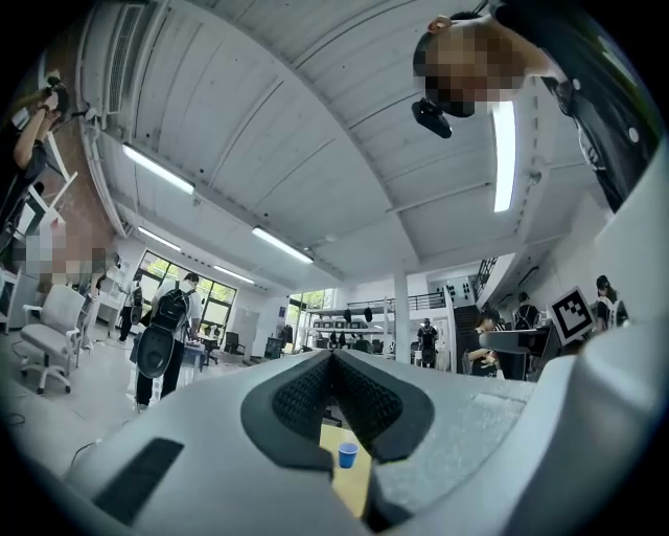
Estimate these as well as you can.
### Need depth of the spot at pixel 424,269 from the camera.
About 291.5 centimetres.

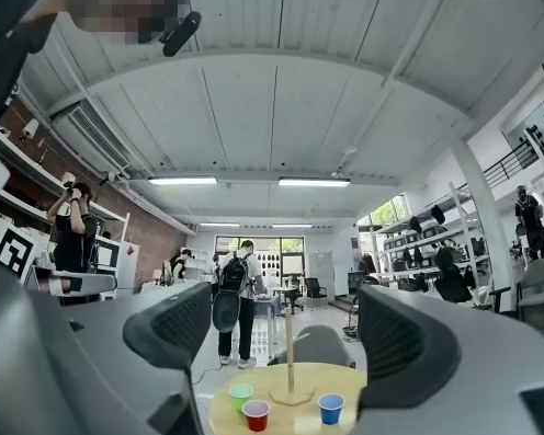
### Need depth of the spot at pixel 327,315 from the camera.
About 409.7 centimetres.

